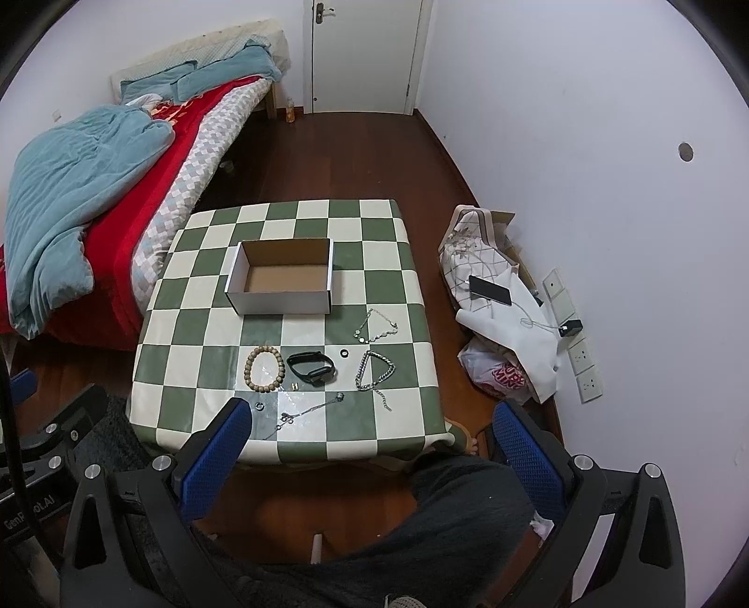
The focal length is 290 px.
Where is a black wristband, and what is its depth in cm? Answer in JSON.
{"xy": [312, 367], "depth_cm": 45.8}
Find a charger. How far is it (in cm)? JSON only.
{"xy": [570, 328], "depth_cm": 69.7}
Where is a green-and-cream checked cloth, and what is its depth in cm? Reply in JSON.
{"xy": [187, 328], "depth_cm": 46.9}
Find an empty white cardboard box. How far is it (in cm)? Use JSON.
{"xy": [281, 281], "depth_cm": 53.7}
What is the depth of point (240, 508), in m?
0.66
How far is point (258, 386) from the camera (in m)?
0.43
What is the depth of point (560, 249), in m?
0.78
